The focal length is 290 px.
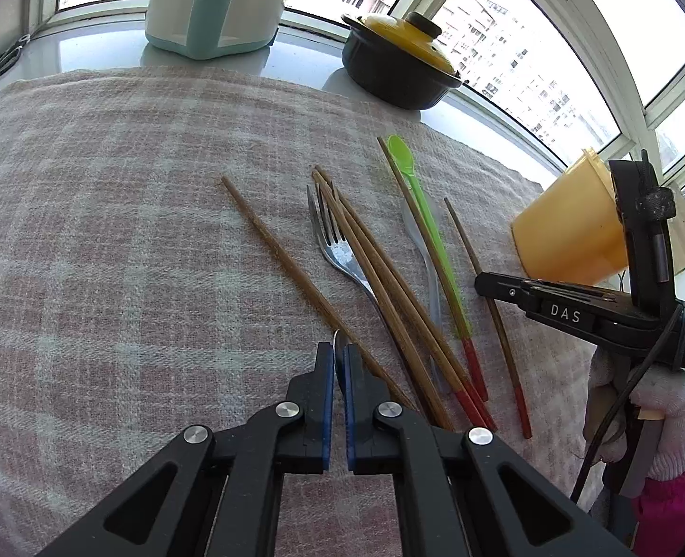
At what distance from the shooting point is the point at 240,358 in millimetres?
126

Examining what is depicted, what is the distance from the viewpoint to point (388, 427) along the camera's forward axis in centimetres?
7.0

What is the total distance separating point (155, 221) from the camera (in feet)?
0.438

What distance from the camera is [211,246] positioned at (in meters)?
0.143

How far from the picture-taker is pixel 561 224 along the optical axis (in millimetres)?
230

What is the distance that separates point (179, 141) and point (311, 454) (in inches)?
7.78

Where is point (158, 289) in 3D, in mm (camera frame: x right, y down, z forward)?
(-88, 5, 121)

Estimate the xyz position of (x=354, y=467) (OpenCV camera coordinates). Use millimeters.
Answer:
(3, 48, 63)

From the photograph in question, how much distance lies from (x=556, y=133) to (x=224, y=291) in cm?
441.4

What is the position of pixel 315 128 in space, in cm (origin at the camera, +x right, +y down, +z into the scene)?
(-2.2, -12.7, 22.4)

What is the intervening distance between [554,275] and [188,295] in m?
0.328

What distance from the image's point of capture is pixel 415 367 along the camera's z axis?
0.503 feet

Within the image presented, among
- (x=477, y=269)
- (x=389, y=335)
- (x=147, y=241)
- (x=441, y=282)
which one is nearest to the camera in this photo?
(x=147, y=241)

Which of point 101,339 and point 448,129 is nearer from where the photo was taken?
point 101,339

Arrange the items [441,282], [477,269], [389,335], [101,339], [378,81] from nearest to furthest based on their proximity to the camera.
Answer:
[101,339] → [389,335] → [441,282] → [477,269] → [378,81]

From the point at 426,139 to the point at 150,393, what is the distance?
34.5cm

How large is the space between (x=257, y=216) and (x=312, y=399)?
0.367ft

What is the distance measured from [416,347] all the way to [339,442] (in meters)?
0.074

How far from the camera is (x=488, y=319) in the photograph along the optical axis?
0.700 feet

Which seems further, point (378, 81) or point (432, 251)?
point (378, 81)

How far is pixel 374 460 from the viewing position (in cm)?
6.2

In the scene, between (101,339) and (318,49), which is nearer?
(101,339)

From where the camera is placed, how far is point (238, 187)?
0.545 feet
